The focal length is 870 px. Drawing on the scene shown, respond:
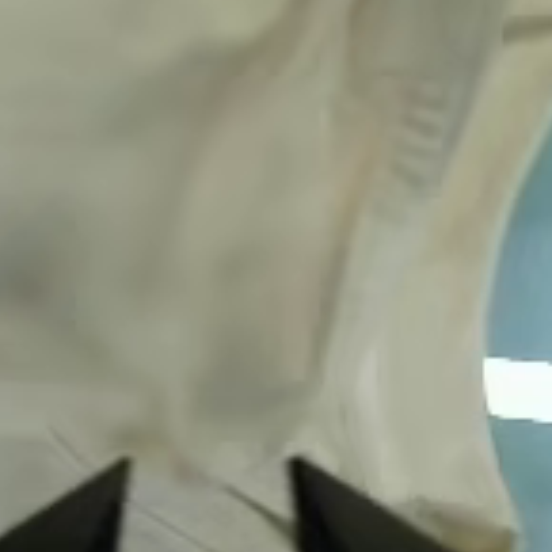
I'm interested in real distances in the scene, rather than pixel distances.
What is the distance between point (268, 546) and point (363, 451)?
49mm

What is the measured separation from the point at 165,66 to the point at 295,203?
3.8 cm

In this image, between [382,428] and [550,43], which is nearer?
[550,43]

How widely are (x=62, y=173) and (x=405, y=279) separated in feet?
0.25

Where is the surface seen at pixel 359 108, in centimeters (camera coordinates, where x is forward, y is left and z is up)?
(17.0, -1.6, 3.2)

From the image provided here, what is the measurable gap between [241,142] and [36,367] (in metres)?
0.08

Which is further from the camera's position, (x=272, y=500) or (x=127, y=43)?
(x=272, y=500)

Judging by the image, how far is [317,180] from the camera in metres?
0.18

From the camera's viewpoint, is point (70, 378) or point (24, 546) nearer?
point (24, 546)

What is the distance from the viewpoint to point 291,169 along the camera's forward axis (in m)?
0.18

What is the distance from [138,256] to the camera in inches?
7.69

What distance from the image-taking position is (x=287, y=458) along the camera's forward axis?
22.4cm

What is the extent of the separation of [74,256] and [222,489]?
79mm

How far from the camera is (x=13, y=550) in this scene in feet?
0.45

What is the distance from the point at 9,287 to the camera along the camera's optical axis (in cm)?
20.3

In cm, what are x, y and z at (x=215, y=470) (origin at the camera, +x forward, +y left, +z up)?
(23.1, 1.6, -5.2)

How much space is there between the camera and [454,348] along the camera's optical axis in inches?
7.80

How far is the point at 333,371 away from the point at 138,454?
62mm

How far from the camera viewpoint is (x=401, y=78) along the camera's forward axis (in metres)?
0.17

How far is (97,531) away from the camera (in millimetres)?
153

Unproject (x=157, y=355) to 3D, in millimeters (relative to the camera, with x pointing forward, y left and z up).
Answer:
(210, 29, -19)
